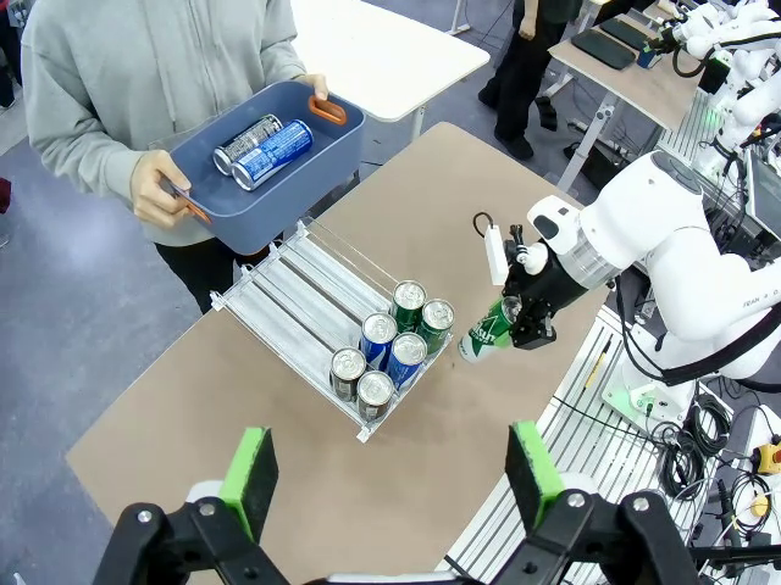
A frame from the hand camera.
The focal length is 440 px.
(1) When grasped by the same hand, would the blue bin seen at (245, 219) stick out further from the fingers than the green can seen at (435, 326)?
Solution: Yes.
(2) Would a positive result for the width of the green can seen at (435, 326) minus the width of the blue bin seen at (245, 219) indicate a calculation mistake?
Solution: Yes.
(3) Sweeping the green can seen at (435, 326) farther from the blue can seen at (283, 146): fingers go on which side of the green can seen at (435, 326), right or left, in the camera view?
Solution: Left.
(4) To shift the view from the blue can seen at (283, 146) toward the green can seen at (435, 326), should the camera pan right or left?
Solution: Right.
